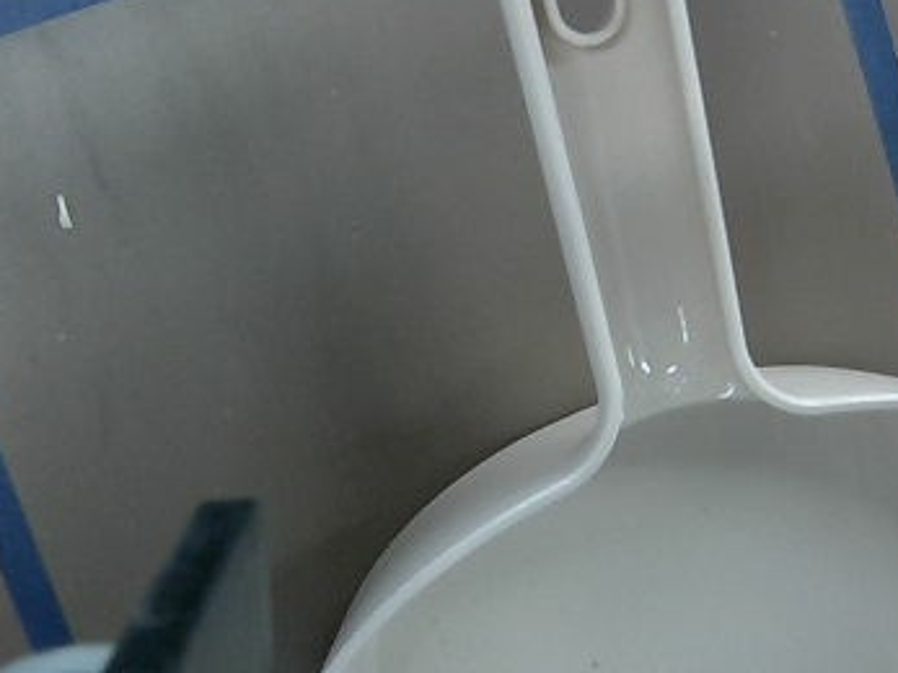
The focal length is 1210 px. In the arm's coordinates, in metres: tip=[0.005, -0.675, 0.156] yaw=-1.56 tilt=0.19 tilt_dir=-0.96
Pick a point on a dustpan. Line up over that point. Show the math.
Dustpan: pixel (692, 612)
Where the gripper would land: (509, 316)
Gap right in the picture ≈ 0.044 m
Gap up in the picture ≈ -0.076 m
Picture right, in the arm's axes = (cos(yaw), sin(yaw)) = (cos(-1.56), sin(-1.56)) = (0.011, -1.000)
Picture up, in the arm's axes = (-sin(yaw), cos(yaw)) = (1.000, 0.011)
Move = gap right · picture right + gap up · picture up = 0.044 · (0.011, -1.000) + (-0.076) · (1.000, 0.011) = (-0.076, -0.045) m
Goal = tip + move = (0.005, -0.675) + (-0.076, -0.045) = (-0.071, -0.720) m
Length of the move = √((-0.076)² + (-0.045)²) = 0.088 m
Lined up before moving (within 0.02 m)? 0.088 ≥ 0.02, so no
